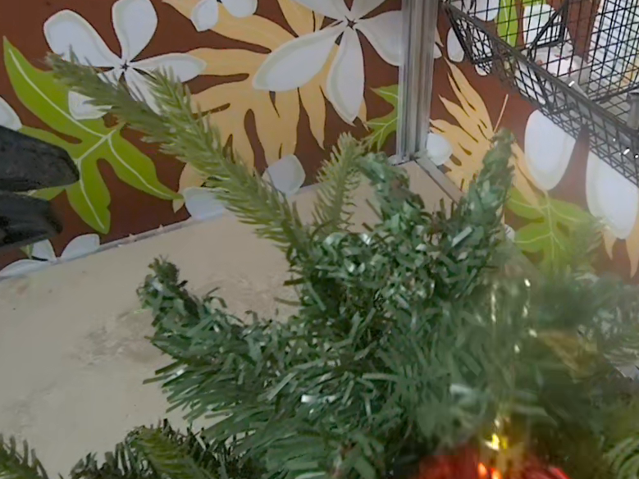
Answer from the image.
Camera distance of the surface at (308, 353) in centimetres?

18.7

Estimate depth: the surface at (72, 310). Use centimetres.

68.0

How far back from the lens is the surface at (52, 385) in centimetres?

61.2

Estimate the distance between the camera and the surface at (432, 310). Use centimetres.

15.5

